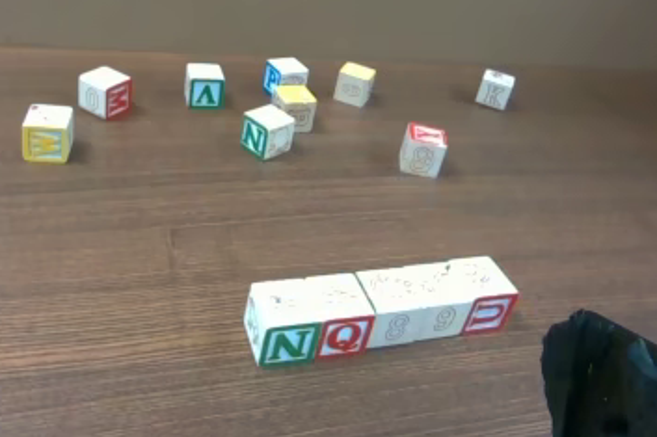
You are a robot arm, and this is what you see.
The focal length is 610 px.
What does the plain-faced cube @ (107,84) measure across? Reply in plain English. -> The plain-faced cube @ (107,84) measures 0.041 meters across.
